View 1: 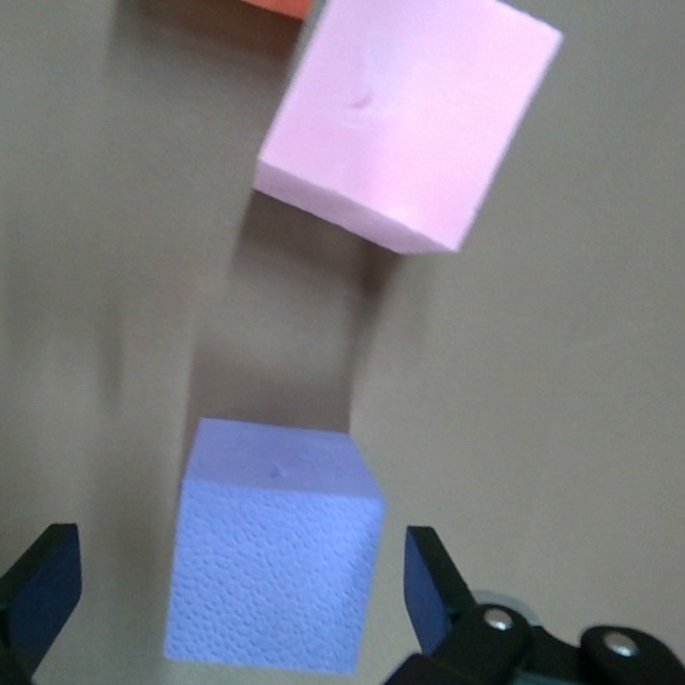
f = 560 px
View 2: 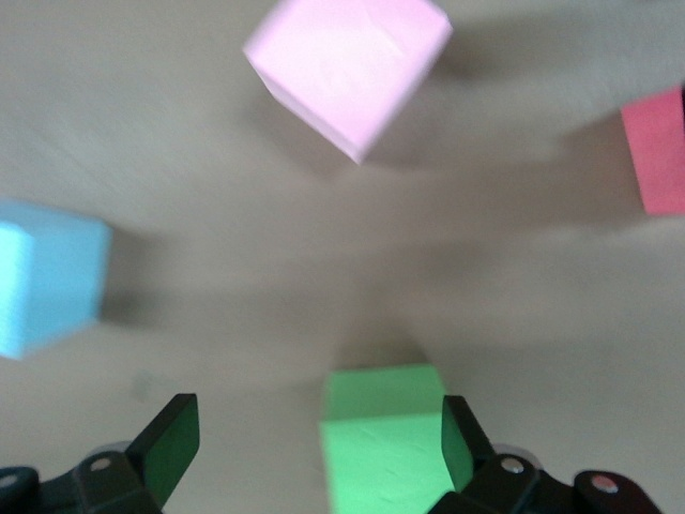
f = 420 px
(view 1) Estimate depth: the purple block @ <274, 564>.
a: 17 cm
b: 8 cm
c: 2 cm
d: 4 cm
a
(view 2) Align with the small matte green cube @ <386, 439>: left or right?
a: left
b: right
b
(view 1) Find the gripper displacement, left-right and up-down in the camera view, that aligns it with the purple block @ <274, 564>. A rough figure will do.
Right by 1 cm / down by 0 cm.
